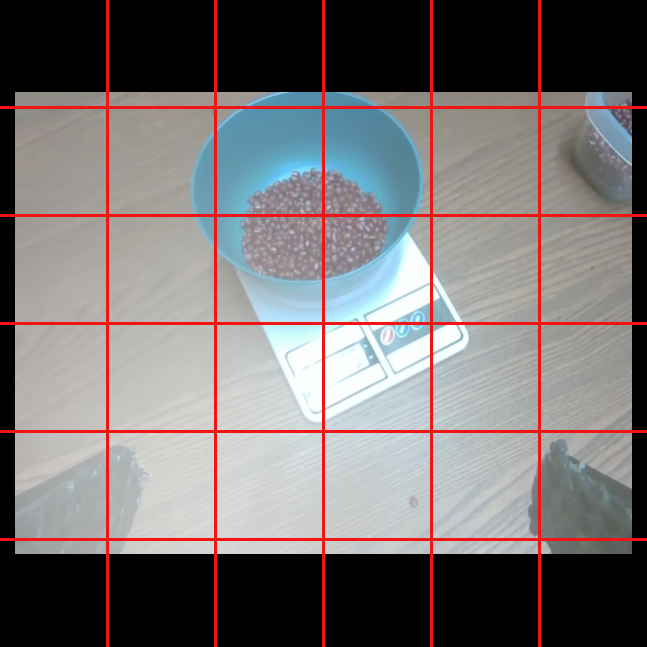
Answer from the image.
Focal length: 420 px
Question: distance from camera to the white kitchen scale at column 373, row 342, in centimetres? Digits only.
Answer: 34.5

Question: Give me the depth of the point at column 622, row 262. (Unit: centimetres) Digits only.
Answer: 37.4

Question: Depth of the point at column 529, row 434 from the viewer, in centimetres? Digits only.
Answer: 33.1

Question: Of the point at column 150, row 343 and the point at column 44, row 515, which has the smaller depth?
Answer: point at column 44, row 515

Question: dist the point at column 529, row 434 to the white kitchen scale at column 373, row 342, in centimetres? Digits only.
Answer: 14.7

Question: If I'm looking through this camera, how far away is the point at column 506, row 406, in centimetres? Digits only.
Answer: 33.9

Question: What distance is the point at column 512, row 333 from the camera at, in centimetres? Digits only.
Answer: 35.9

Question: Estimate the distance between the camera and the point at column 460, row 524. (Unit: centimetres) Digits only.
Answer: 31.3

